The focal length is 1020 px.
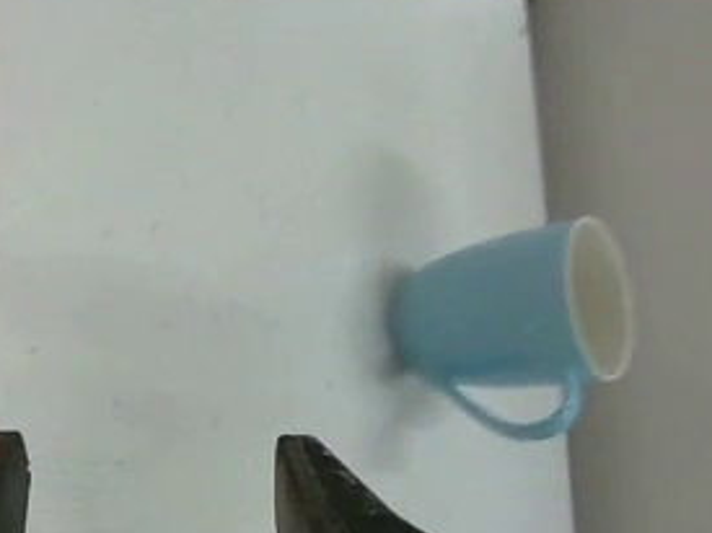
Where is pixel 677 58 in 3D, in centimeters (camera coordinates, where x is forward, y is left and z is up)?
(78.8, -22.8, 14.9)

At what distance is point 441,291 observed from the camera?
0.545 metres

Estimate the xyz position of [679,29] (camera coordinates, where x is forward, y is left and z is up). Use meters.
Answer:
(0.790, -0.230, 0.170)

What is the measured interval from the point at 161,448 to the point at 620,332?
26.8 cm

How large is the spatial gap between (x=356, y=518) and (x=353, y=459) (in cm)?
40.0

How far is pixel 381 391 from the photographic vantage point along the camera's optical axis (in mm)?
534

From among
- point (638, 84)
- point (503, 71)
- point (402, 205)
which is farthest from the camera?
point (638, 84)

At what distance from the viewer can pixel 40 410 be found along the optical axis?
1.133ft

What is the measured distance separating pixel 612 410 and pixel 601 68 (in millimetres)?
261

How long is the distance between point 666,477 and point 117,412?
475 mm

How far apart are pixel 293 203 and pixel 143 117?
10.2 centimetres

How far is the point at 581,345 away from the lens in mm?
496

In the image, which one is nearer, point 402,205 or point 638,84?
point 402,205

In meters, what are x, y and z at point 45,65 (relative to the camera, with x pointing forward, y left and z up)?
(0.380, 0.119, 0.077)

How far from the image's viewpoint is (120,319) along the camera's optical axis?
387 mm

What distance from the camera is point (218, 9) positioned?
47.8 centimetres

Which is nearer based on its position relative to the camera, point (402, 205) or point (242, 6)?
point (242, 6)

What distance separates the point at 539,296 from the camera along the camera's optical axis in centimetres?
50.5

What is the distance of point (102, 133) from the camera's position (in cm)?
39.9

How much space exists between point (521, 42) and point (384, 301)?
31.5 cm

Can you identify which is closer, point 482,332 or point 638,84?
point 482,332

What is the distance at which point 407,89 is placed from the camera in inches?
24.56

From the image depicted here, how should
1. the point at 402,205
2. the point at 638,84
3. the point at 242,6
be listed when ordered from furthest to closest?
1. the point at 638,84
2. the point at 402,205
3. the point at 242,6
